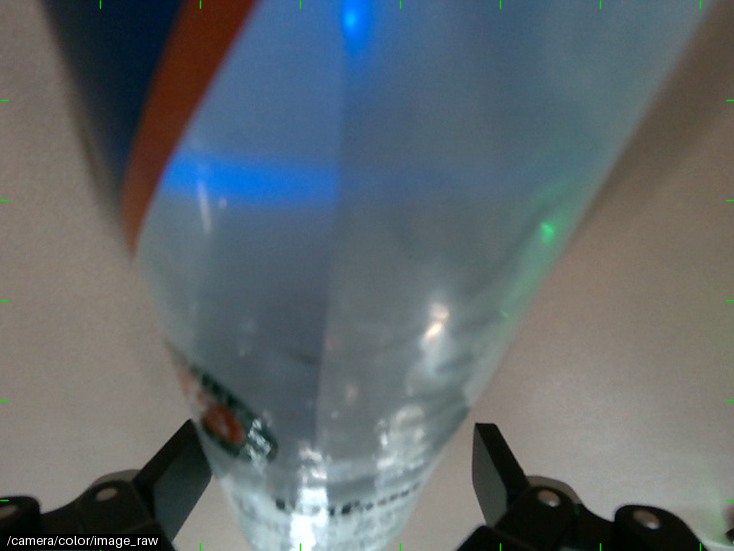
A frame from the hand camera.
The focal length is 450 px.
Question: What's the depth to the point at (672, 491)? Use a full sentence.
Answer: The camera sees the point at (672, 491) at a depth of 37.1 centimeters.

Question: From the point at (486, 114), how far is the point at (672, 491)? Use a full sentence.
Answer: The real-world distance between the point at (486, 114) and the point at (672, 491) is approximately 41.1 centimeters.

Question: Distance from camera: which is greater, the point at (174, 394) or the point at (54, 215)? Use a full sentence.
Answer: Ranking the point at (174, 394) and the point at (54, 215) by depth, the farther comes out as the point at (174, 394).

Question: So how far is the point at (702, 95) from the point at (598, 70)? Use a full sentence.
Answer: The point at (598, 70) lies at a distance from the point at (702, 95) of about 3.1 centimeters.

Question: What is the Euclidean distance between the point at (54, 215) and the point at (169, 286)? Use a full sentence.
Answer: The Euclidean distance from the point at (54, 215) to the point at (169, 286) measures 3.6 centimeters.

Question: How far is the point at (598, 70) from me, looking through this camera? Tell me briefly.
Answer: The point at (598, 70) sits 10.2 centimeters from the camera.

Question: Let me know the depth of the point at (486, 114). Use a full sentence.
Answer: Looking through the camera, the point at (486, 114) is about 10.7 centimeters away.

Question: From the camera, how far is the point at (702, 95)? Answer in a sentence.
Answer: The camera's distance to the point at (702, 95) comes out to 11.0 centimeters.

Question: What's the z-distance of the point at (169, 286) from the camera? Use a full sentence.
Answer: The point at (169, 286) lies at roughly 14.1 centimeters from the camera.

